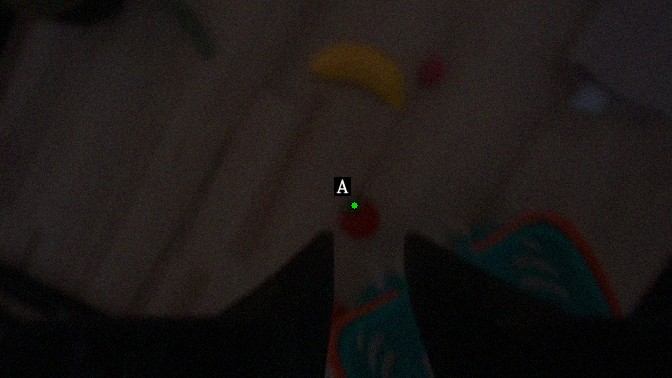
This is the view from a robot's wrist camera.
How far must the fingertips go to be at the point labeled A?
The point labeled A sits 228 millimetres from the gripper's fingertips.
